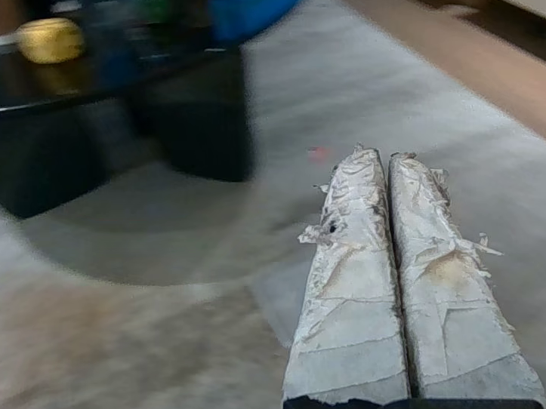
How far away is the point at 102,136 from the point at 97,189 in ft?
0.77

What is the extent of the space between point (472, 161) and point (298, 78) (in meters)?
0.65

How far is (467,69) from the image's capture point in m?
1.46

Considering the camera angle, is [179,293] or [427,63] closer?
[179,293]

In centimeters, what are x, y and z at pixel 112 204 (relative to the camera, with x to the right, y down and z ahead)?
(-36.9, 0.1, 119.7)

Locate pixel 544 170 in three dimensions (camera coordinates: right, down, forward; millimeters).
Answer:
(631, -80, 1060)

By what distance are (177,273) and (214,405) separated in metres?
0.30

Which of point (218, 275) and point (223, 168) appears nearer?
point (218, 275)

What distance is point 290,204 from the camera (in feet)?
3.62

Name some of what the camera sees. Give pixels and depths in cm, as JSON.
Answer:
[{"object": "yellow die", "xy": [50, 40], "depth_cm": 72.9}]

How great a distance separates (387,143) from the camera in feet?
4.00

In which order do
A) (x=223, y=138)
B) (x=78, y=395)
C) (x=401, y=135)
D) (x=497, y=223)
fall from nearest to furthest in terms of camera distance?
(x=78, y=395) < (x=497, y=223) < (x=223, y=138) < (x=401, y=135)

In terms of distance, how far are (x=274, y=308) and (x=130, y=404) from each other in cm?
27.5

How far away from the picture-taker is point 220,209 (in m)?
1.12

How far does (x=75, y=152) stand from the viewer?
1.17 m

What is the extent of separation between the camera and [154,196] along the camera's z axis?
1199 millimetres

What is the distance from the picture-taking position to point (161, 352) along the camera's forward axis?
871 mm

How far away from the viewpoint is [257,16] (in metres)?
0.82
